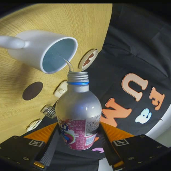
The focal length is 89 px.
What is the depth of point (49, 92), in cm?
45.2
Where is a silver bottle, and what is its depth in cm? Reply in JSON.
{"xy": [78, 110], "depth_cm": 10.3}
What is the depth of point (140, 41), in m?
0.55
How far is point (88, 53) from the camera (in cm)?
53.5
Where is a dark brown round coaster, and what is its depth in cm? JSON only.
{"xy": [32, 91], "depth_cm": 31.2}
